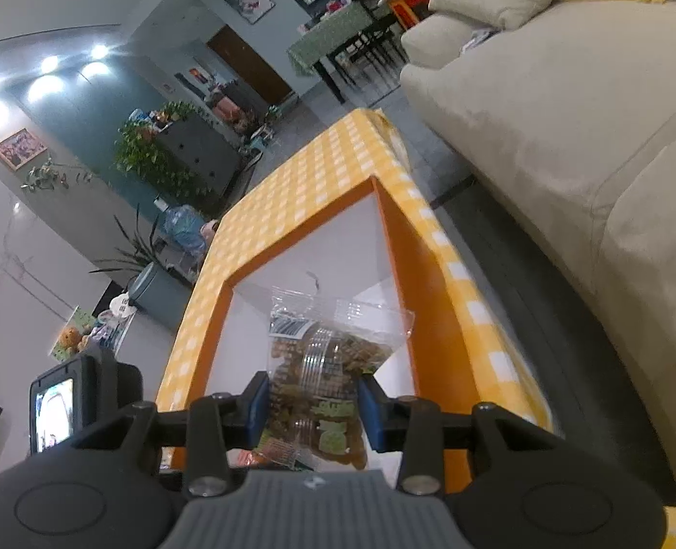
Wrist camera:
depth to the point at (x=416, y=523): 44 millimetres
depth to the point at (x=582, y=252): 391 millimetres
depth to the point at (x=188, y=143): 3220 millimetres
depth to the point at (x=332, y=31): 2689 millimetres
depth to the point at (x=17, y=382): 1192 millimetres
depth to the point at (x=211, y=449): 65 millimetres
